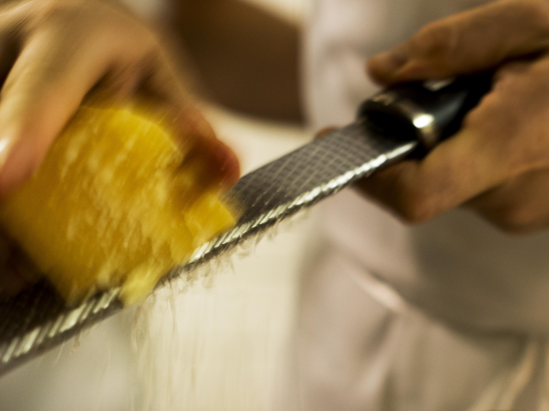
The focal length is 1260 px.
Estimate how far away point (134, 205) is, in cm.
45.4
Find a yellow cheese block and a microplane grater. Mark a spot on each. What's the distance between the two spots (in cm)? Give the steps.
Yellow cheese block: at (112, 206), depth ~ 45.3 cm
Microplane grater: at (251, 196), depth ~ 47.8 cm
Offset across the image ~ 4.8 cm
Depth offset = 47.8 - 45.3 = 2.5 cm
Distance = sqrt(offset across the image**2 + depth offset**2) = sqrt(4.8**2 + 2.5**2) = 5.4 cm
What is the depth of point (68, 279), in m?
0.46
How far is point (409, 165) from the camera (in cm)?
53.0
